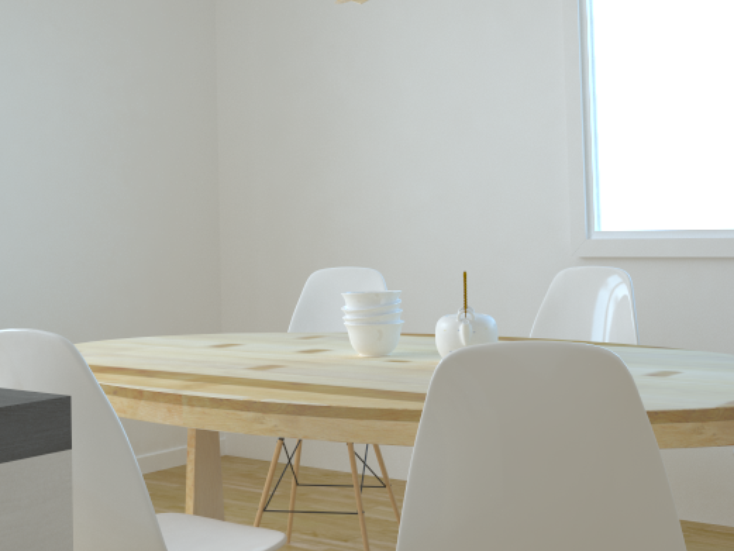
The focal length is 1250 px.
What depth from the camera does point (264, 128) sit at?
5.54 m

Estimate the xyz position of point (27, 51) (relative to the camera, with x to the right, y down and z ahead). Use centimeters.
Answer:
(-135, -89, 493)

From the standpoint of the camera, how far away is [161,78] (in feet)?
17.9

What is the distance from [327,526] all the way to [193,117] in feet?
6.79

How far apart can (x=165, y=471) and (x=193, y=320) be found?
2.17 ft

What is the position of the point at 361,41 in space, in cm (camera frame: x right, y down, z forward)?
(-2, -98, 515)

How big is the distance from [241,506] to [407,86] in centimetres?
175

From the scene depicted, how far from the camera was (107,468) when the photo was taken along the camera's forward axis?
2.13 meters

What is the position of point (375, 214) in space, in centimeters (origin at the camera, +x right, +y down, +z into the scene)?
(4, -25, 515)

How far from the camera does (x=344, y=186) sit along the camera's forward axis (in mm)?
5252

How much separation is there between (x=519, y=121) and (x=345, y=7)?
101cm

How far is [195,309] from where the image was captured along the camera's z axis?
565cm

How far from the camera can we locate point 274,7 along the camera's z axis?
5.46 meters

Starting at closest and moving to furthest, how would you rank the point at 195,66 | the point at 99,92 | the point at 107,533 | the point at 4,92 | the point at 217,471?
the point at 107,533 → the point at 217,471 → the point at 4,92 → the point at 99,92 → the point at 195,66

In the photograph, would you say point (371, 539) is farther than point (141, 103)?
No

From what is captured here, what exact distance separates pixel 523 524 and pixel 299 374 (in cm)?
111

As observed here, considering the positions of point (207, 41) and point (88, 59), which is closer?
point (88, 59)

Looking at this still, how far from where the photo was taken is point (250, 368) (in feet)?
9.68

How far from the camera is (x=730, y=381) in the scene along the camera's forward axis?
8.18ft

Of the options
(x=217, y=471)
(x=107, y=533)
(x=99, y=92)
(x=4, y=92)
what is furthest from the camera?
(x=99, y=92)

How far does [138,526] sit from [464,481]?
0.63 meters

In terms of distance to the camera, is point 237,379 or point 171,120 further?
point 171,120

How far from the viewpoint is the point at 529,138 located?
15.3ft
